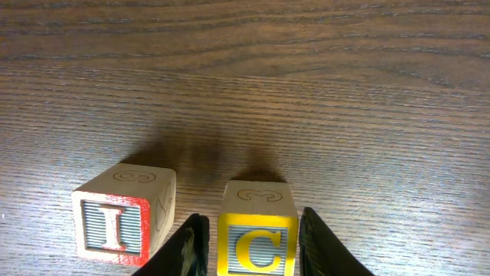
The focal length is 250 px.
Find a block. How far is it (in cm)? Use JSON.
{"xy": [125, 200], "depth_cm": 9.2}
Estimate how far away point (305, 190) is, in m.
0.12
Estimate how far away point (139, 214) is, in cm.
9.3
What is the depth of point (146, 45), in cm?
10.7
